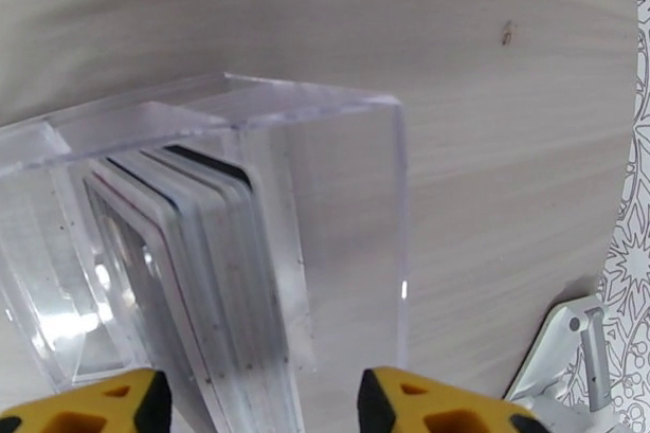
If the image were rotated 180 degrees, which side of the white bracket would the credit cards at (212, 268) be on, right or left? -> right
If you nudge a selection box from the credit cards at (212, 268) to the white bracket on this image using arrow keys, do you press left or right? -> right
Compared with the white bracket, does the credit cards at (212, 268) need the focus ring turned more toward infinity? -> no
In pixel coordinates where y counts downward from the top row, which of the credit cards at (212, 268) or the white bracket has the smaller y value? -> the credit cards
